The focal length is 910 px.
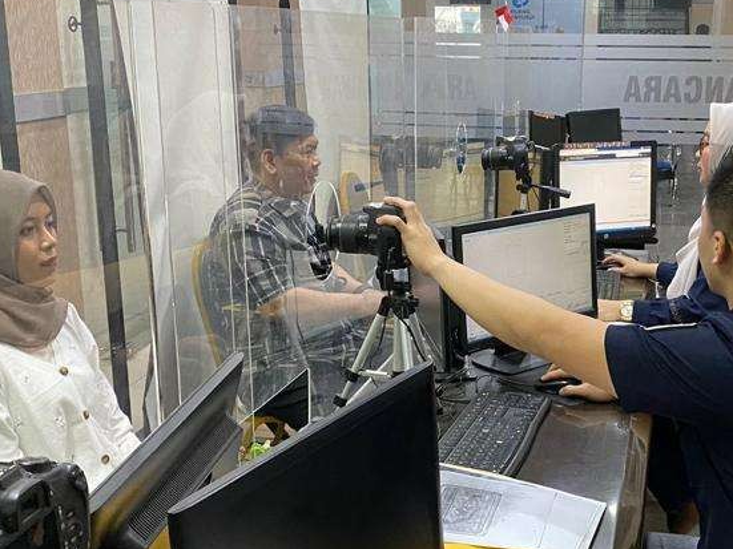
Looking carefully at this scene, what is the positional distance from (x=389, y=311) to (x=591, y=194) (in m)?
1.80

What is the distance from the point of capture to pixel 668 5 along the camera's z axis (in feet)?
17.0

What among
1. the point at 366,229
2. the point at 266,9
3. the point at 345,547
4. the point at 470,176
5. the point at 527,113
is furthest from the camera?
the point at 527,113

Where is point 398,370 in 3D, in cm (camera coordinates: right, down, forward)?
(7, 21, 201)

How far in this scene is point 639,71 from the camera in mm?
5011

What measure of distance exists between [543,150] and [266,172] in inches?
63.0

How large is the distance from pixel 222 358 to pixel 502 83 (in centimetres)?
300

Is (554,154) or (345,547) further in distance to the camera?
(554,154)

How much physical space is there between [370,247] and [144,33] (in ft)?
2.22

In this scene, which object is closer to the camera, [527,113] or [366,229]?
[366,229]

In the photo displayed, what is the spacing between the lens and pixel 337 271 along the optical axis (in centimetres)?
264

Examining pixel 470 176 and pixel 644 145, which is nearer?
pixel 644 145

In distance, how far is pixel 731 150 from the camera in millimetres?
1543

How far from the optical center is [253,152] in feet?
7.71

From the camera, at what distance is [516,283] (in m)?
2.28

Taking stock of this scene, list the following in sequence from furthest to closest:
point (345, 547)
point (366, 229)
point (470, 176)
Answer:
point (470, 176)
point (366, 229)
point (345, 547)

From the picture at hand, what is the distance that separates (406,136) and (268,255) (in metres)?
1.45

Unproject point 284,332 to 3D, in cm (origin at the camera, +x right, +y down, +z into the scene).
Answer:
(-22, 16, 248)

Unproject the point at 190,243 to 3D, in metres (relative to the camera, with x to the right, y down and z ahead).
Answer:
(-0.42, -0.07, 2.29)

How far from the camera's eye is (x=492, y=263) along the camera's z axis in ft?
7.30

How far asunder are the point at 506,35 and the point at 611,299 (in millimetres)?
2588

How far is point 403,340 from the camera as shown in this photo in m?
2.03

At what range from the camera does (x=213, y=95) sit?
7.16 feet
